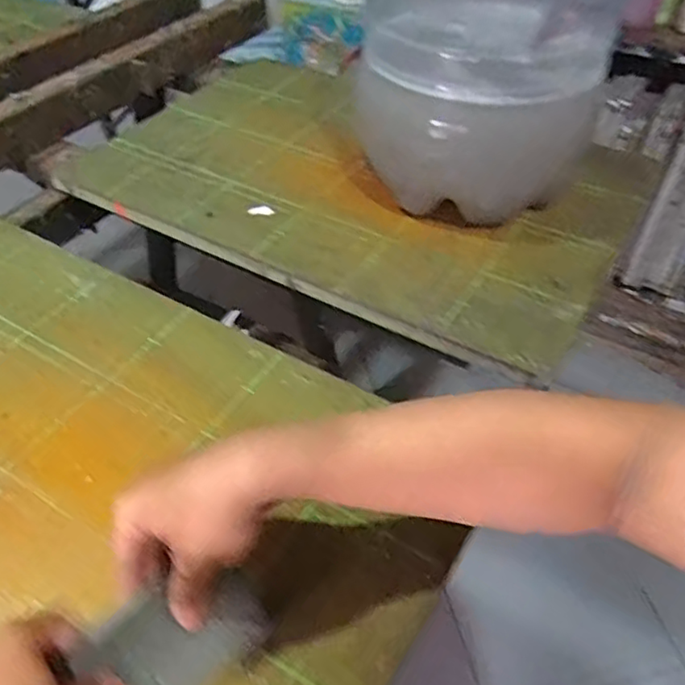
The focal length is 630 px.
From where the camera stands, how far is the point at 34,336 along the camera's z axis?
54.1 centimetres

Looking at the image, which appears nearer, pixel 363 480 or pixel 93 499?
pixel 363 480

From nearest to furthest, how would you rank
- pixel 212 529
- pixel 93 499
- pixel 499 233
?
pixel 212 529 < pixel 93 499 < pixel 499 233

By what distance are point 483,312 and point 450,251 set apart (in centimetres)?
8.3

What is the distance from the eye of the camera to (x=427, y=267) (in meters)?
0.605

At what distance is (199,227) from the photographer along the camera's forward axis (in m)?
0.657

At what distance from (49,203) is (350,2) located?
111.9 centimetres

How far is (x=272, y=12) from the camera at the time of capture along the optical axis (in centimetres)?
166.8

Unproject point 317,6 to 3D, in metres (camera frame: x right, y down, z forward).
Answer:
(-0.063, -0.869, 1.629)

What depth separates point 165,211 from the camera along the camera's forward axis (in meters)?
0.675

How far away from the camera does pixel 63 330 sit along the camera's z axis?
1.793ft

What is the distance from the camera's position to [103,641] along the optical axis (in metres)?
0.328

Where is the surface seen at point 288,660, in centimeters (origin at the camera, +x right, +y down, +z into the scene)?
(-3.1, 18.2, 36.0)

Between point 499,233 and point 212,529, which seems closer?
point 212,529

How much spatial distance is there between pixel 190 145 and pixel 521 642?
1.040m

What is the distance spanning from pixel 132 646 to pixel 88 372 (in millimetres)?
245

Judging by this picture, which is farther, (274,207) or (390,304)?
(274,207)

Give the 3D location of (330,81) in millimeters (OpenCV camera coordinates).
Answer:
(-16, -360, 872)

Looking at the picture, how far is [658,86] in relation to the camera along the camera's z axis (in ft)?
5.174

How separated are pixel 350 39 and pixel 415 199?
116.9 cm

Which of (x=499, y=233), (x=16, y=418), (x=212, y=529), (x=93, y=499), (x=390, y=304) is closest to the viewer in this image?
(x=212, y=529)

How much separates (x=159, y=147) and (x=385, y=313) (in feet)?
1.263

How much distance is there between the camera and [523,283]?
0.586 meters
